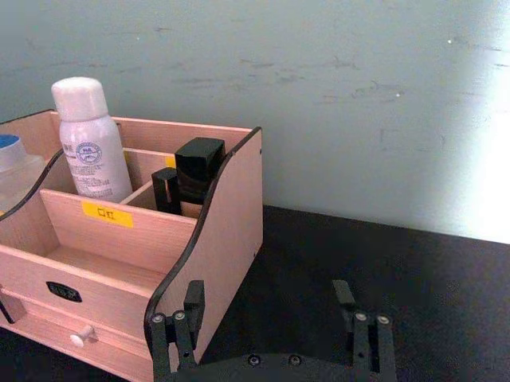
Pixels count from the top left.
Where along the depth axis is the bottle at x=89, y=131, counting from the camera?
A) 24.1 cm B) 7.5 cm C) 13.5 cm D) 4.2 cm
A) 24.1 cm
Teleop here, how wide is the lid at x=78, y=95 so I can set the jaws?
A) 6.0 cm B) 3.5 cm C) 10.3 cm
B) 3.5 cm
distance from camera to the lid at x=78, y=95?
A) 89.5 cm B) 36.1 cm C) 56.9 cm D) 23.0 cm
D) 23.0 cm
